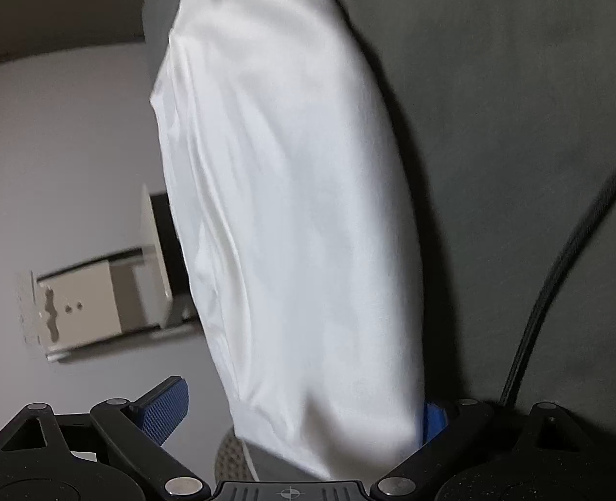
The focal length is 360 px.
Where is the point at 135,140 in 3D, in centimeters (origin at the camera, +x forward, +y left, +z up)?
(176.8, 92.1, 62.1)

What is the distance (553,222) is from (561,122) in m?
0.030

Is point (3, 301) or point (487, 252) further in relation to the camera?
point (3, 301)

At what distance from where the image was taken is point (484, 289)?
11.5 centimetres

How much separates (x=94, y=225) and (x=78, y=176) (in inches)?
12.16

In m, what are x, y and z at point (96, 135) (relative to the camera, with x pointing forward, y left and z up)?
(1.679, 1.132, 0.664)

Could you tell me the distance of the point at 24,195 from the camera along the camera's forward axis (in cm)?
138.2

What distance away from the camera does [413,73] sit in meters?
0.127

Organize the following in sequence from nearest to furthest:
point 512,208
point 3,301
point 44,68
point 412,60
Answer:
point 512,208 → point 412,60 → point 3,301 → point 44,68

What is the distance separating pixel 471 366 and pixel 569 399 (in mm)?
42

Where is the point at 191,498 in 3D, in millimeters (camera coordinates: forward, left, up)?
(55, 22, -47)

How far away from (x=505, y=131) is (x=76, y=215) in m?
1.795

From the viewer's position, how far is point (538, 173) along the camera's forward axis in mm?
92

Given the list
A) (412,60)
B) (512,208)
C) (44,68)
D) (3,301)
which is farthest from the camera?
(44,68)

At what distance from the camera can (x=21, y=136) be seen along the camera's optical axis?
4.844 ft

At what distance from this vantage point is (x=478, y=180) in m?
0.113

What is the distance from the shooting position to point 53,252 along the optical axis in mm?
1355

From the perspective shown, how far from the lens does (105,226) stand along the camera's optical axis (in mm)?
1516

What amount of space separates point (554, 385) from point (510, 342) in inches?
0.87

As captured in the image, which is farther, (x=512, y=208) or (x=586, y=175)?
(x=512, y=208)

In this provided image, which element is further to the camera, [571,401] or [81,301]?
[81,301]

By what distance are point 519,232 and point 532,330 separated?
31mm

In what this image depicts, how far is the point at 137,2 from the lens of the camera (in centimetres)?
184.7
